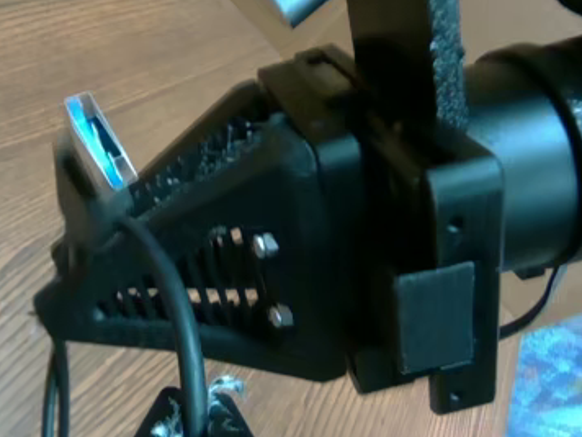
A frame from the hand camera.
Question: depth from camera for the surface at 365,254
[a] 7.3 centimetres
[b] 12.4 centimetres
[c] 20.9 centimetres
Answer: [b] 12.4 centimetres

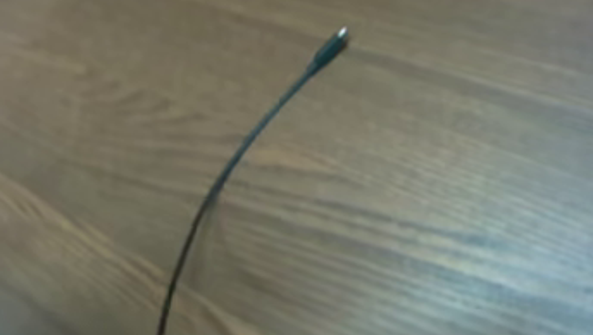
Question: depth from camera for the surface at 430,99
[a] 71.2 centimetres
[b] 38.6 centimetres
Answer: [b] 38.6 centimetres

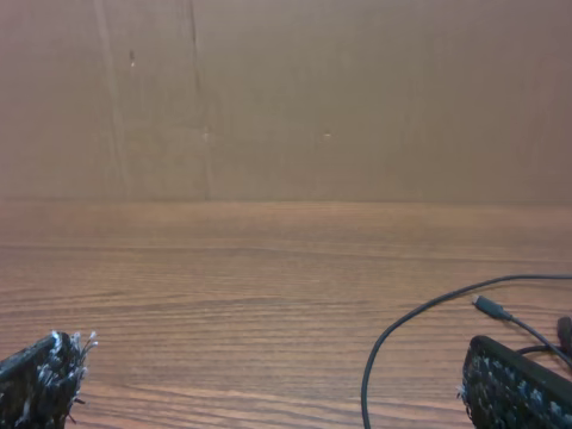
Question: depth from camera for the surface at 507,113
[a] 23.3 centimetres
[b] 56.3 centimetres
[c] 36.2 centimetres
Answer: [b] 56.3 centimetres

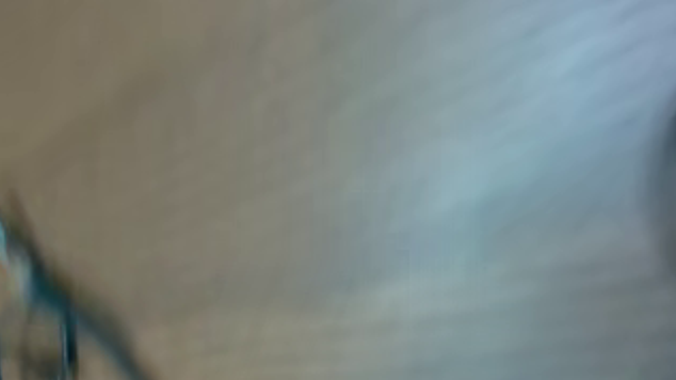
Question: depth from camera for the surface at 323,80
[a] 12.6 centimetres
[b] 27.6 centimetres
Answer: [b] 27.6 centimetres

